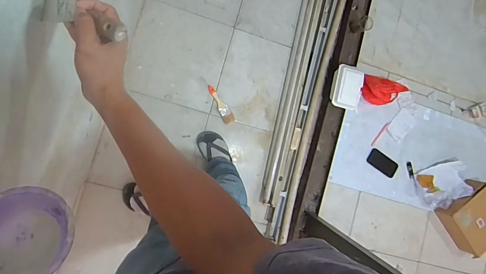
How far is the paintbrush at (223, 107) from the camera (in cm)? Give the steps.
Opposite edges: (210, 85), (231, 123)
Physical size across the view ≈ 19.2 cm
Size in the image = √((231 − 210)² + (123 − 85)²) = 43 px
Focal length ≈ 310 px
Distance = focal length × physical size / size in the image = 310 × 19.2 / 43 = 138.4 cm
